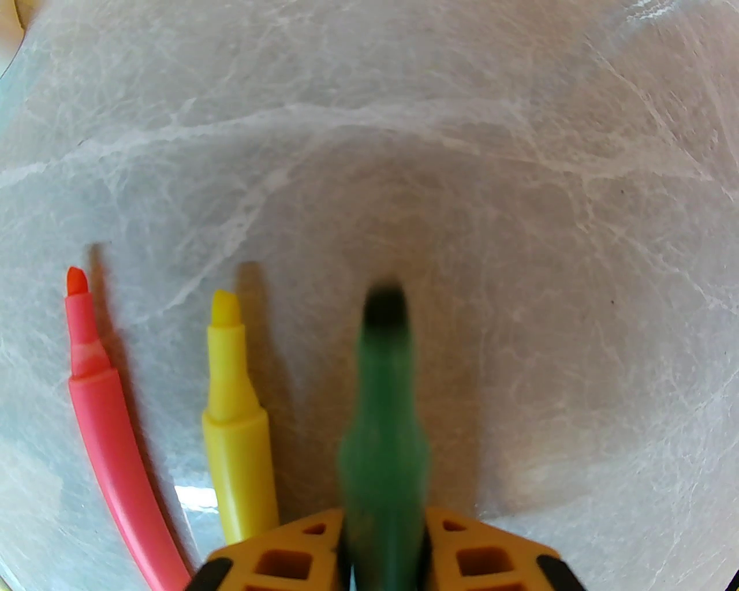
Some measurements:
Question: Were the pink pen seen at <95, 403> and the yellow pen seen at <234, 415> swapped, would the camera then see the pink pen seen at <95, 403> to the right or left of the yellow pen seen at <234, 415>?
(1) left
(2) right
Answer: (2)

Question: Does nudging the yellow pen seen at <234, 415> toward the left edge of the picture mean closing in on the pink pen seen at <95, 403> sideways?
(1) yes
(2) no
Answer: (1)

